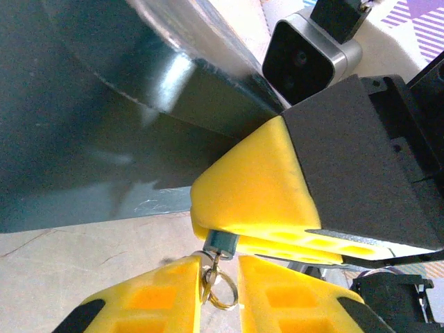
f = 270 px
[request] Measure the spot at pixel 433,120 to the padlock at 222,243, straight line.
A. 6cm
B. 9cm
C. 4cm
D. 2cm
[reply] B
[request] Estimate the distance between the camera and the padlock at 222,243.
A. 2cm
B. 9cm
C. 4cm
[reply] B
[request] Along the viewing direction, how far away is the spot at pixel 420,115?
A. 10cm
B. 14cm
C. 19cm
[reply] A
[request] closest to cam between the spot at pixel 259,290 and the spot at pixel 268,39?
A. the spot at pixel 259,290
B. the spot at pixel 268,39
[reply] A
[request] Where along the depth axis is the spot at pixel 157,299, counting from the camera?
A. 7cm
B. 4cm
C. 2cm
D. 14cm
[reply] A
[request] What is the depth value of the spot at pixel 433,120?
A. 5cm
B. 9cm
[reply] B
